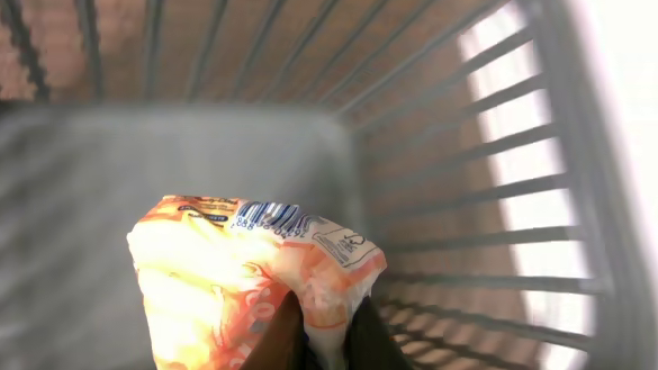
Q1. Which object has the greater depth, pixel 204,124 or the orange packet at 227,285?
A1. pixel 204,124

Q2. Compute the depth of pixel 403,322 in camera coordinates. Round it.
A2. 35 centimetres

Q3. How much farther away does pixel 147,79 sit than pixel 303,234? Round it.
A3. 19 centimetres

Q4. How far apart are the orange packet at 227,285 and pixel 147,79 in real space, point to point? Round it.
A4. 25 centimetres

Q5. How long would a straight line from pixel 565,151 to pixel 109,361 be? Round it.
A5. 37 centimetres

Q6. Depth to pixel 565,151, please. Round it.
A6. 25 centimetres

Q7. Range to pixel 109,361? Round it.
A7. 28 centimetres

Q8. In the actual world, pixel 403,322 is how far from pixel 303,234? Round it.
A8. 29 centimetres

